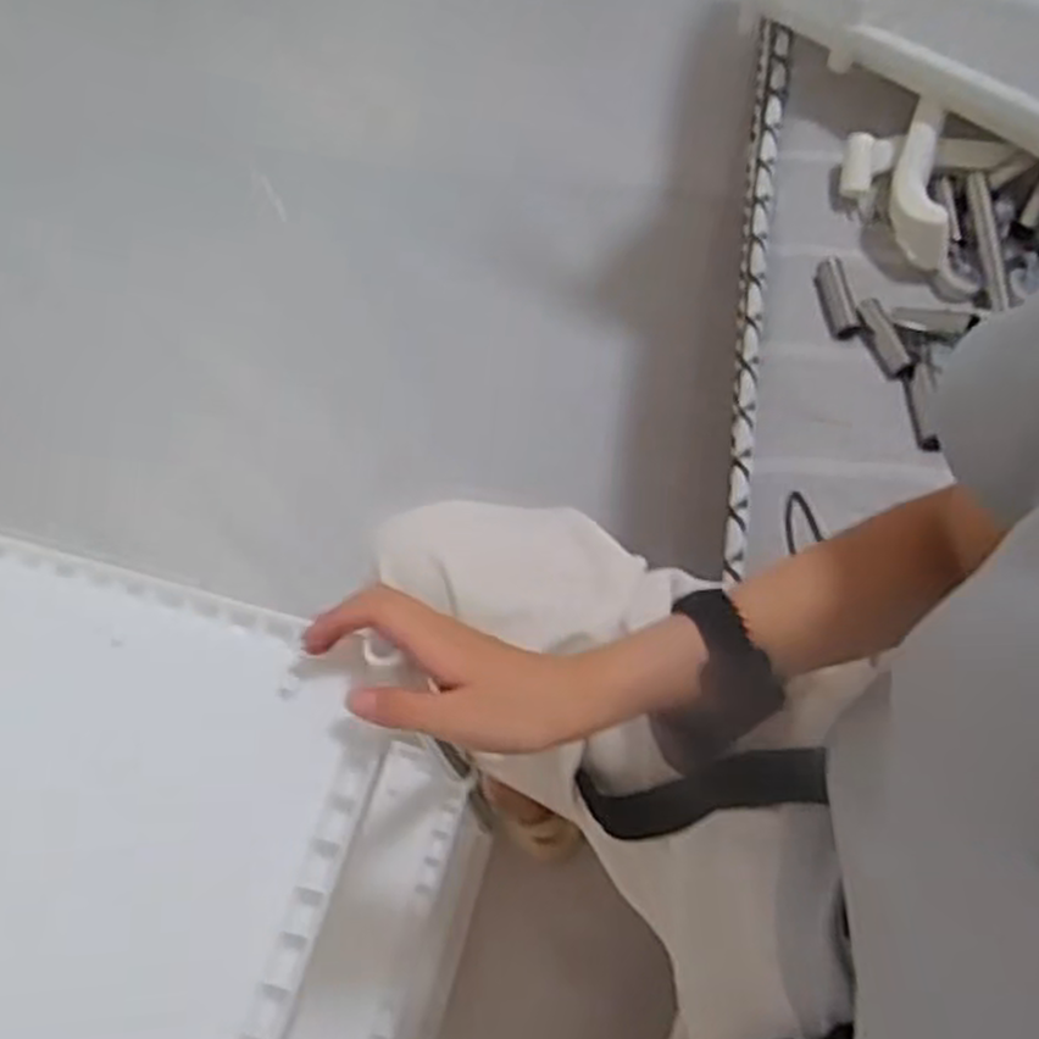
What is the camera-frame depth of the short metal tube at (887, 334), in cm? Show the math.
Edge pixels: (862, 300), (903, 374)
True size parallel to the image plane ≈ 7.3 cm
Size in the image = √((903 − 862)² + (374 − 300)²) = 85 px
Focal length ≈ 950 px
Distance from the camera = focal length × true size ÷ size in the image = 950 × 7.3 ÷ 85 = 81.6 cm
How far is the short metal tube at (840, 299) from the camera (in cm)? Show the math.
Edge pixels: (822, 260), (848, 339)
True size parallel to the image plane ≈ 7.4 cm
Size in the image = √((848 − 822)² + (339 − 260)²) = 83 px
Distance from the camera = focal length × true size ÷ size in the image = 950 × 7.4 ÷ 83 = 84.7 cm
